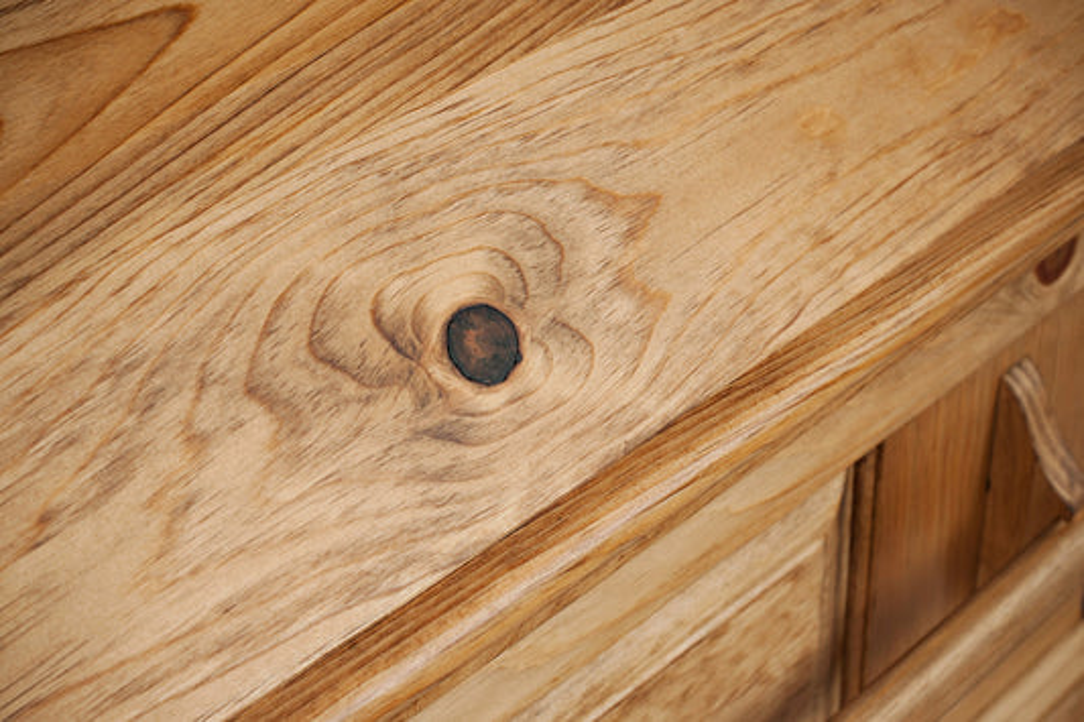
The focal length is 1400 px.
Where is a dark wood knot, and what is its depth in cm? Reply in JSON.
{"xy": [483, 344], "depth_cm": 34.1}
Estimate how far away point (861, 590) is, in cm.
43.6
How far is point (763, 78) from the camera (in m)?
0.369
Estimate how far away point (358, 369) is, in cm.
33.4
